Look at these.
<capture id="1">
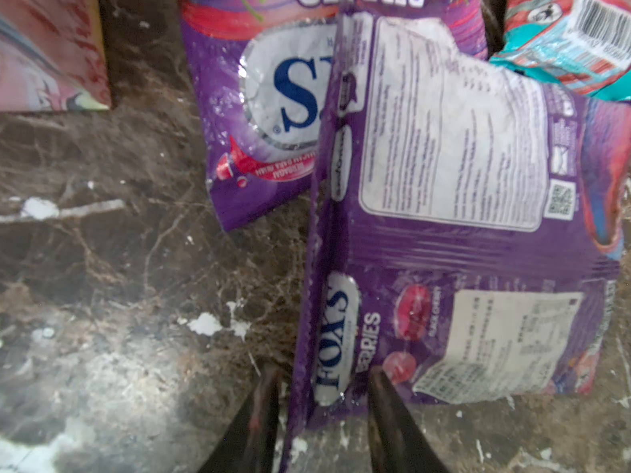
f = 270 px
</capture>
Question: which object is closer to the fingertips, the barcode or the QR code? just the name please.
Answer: the QR code

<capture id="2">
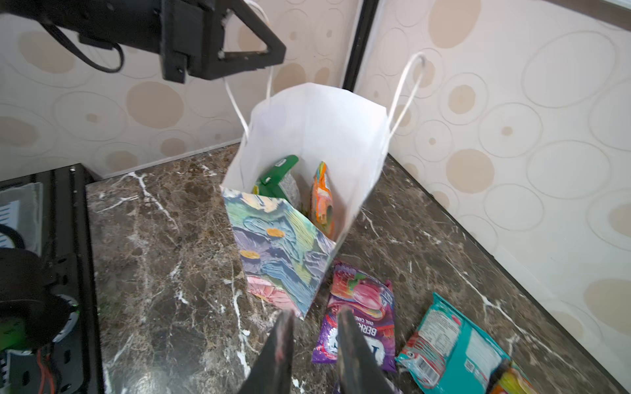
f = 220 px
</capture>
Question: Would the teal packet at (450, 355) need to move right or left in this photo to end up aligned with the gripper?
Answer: left

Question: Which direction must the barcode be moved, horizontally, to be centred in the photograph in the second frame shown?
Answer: left

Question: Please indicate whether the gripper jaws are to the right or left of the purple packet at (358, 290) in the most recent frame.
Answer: left

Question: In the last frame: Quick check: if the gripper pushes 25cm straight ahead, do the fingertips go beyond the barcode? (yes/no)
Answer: yes

